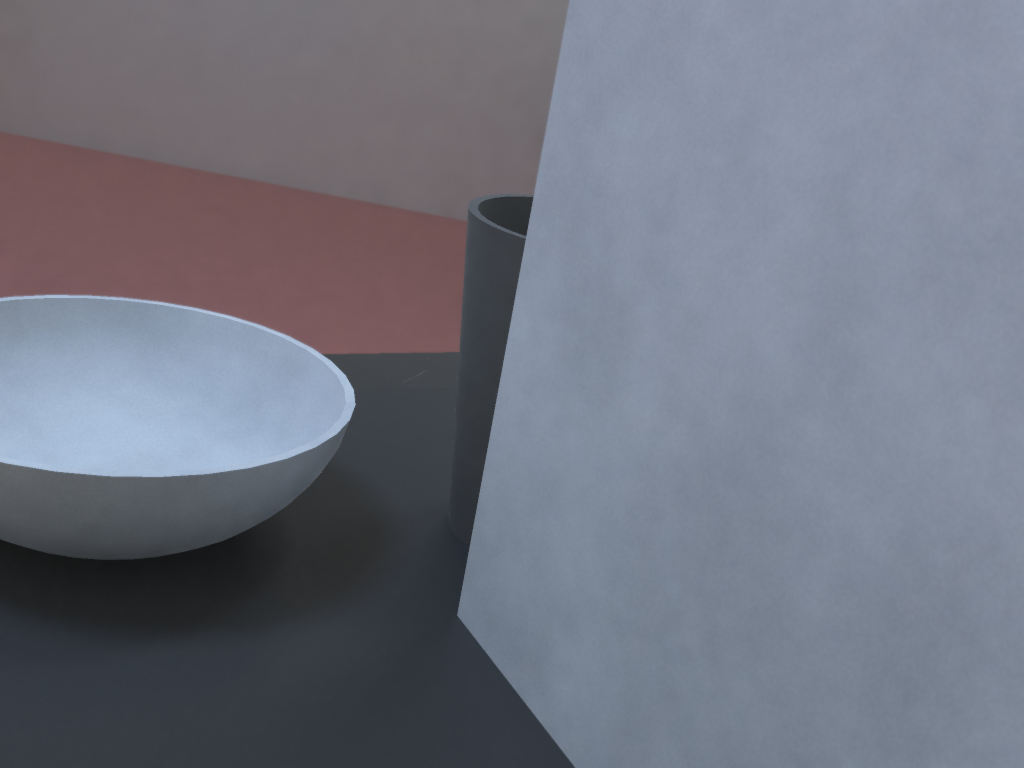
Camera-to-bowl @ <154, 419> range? 45.8 cm.
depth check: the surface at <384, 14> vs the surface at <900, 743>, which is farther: The surface at <384, 14>.
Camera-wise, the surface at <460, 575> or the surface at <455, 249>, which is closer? The surface at <460, 575>.
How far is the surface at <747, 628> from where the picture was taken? 27.0 cm.
